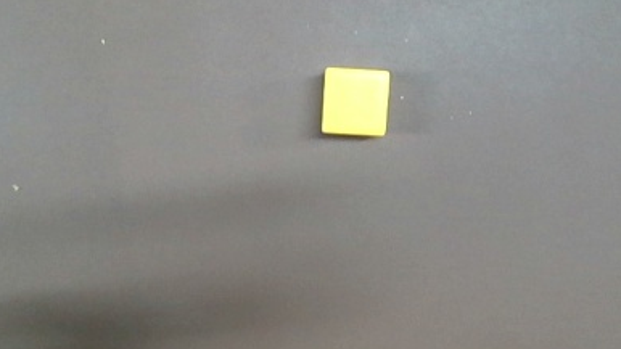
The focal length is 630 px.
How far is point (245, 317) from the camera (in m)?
0.57
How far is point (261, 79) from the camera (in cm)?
52.3
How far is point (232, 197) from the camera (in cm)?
54.4
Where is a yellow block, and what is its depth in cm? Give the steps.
Position in the image: (356, 95)
Endpoints: (324, 100), (388, 104)
Apparent size = √((388 - 324)² + (104 - 100)²) = 64 px
True size ≈ 5.1 cm
Depth = focal length · true size / apparent size = 630 · 5.1 / 64 = 50.2 cm
